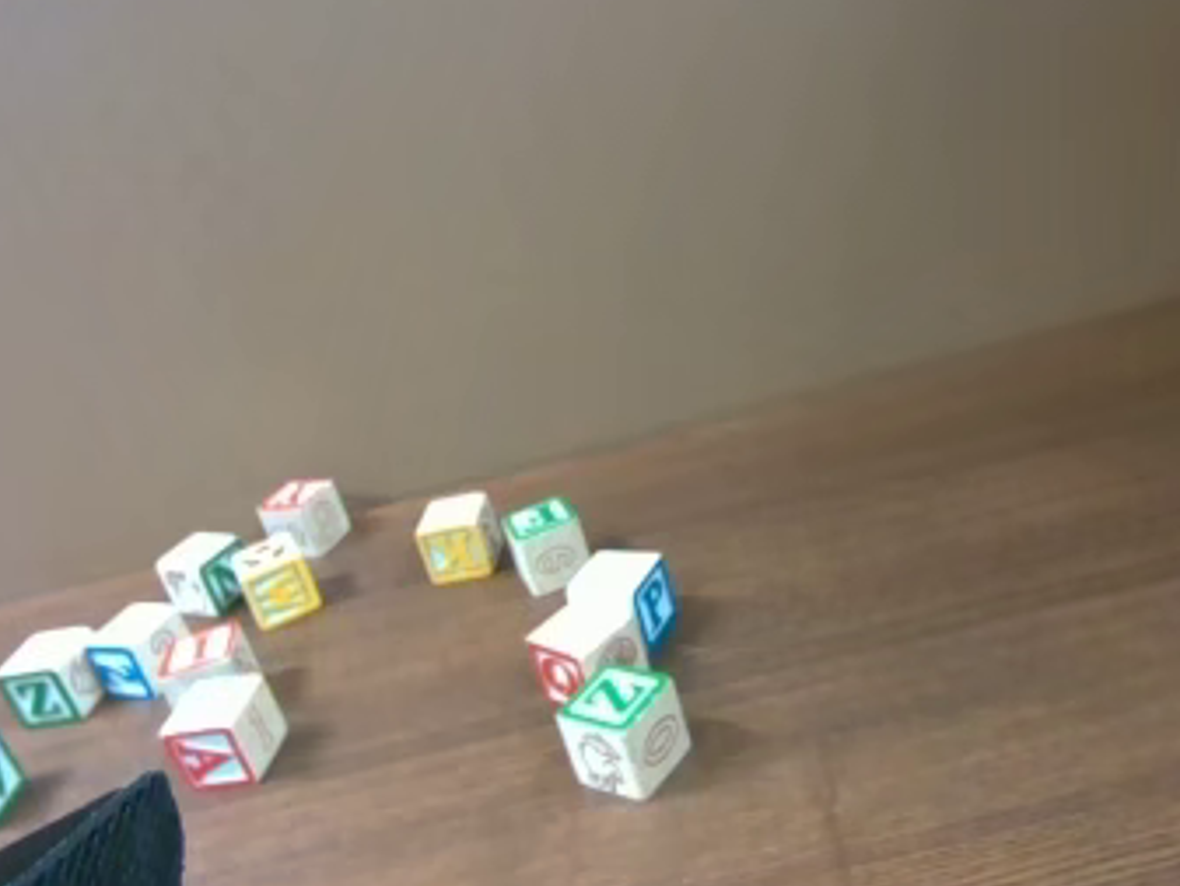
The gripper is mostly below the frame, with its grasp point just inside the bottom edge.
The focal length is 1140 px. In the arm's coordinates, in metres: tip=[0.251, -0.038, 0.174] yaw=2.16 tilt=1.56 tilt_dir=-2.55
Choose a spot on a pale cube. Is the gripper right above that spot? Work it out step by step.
Pale cube: at (625, 733)
Going straight down, the gripper lands: below the picture
Offset right in the picture ~ -0.071 m
Offset up in the picture ~ 0.222 m
Picture right, in the arm's axes = (cos(yaw), sin(yaw)) = (cos(2.16), sin(2.16)) = (-0.556, 0.831)
Picture up, in the arm's axes = (-sin(yaw), cos(yaw)) = (-0.831, -0.556)
Move = offset right * picture right + offset up * picture up = -0.071 * (-0.556, 0.831) + 0.222 * (-0.831, -0.556) = (-0.145, -0.182) m
Goal = tip + move = (0.251, -0.038) + (-0.145, -0.182) = (0.106, -0.220) m
Distance to move = sqrt((-0.145)**2 + (-0.182)**2) = 0.233 m
Lined up (within 0.02 m)? 0.233 >= 0.02, so no
